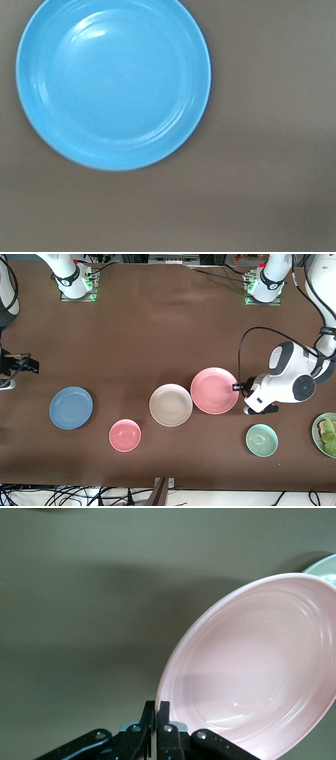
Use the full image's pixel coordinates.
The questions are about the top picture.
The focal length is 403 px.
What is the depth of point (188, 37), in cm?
41.6
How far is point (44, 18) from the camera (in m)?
0.406
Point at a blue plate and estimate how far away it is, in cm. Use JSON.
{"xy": [113, 73], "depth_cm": 42.9}
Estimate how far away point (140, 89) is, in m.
0.433
